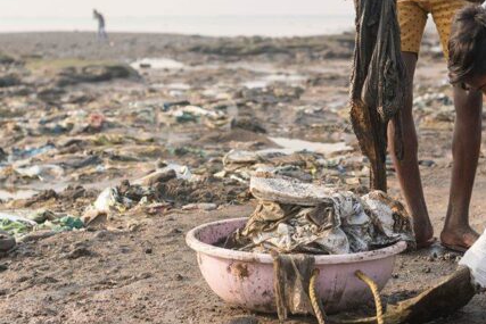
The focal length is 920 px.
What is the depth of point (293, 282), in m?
3.275
